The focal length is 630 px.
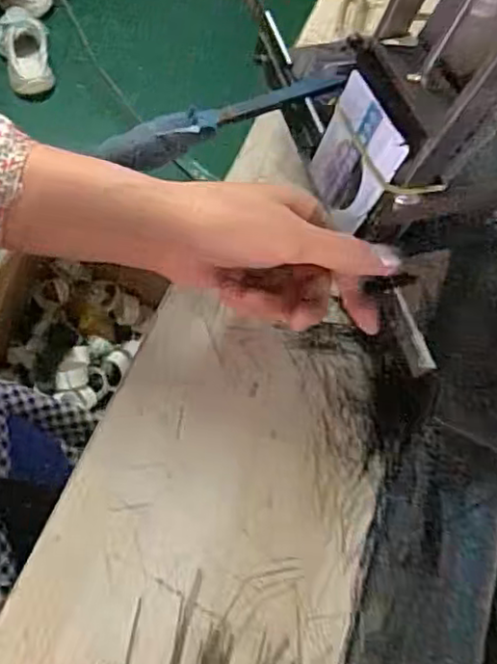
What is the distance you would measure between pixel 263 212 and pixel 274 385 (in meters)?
0.126

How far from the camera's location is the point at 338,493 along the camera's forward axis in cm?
40.9

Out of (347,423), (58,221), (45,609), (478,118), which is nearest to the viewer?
(478,118)

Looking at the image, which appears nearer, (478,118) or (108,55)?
(478,118)

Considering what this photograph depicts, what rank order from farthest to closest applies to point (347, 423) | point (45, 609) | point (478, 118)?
point (347, 423)
point (45, 609)
point (478, 118)

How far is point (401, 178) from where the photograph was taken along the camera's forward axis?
1.033 ft

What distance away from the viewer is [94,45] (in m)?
1.340

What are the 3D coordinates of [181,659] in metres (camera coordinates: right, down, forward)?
(-0.039, 0.152, 0.370)

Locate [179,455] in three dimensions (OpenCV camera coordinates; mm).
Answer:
(-43, 65, 398)

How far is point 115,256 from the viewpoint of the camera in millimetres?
343

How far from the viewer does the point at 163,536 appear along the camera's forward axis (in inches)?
15.14

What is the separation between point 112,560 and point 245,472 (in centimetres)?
8.6

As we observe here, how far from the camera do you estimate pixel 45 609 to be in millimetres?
364

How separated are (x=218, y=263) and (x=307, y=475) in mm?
136

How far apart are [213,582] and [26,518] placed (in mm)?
128

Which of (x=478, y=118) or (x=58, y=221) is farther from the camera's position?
(x=58, y=221)

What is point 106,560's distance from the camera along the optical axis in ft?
1.233

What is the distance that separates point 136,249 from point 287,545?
17.9 cm

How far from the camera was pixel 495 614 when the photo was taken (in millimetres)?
362

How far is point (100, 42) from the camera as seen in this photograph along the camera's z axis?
1.337 meters

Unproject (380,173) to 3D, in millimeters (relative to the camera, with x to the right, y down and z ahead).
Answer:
(64, -80, 318)

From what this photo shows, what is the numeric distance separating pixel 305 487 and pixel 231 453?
0.044m
